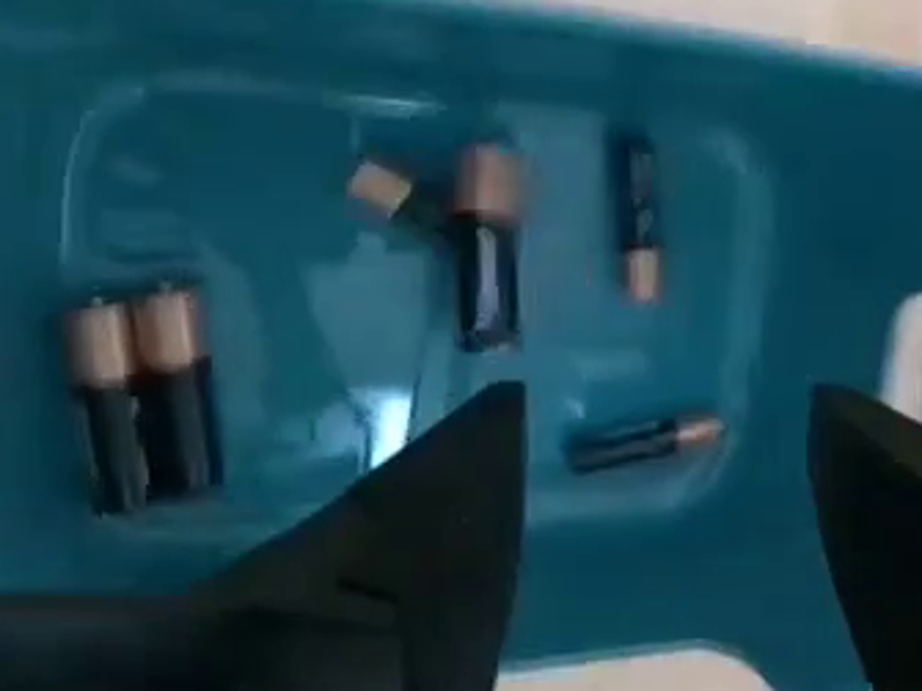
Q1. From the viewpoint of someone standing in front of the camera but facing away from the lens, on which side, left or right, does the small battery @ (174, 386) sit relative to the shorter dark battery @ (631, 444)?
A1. left

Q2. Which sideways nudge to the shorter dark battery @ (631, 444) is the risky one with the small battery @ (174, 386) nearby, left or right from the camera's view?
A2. left

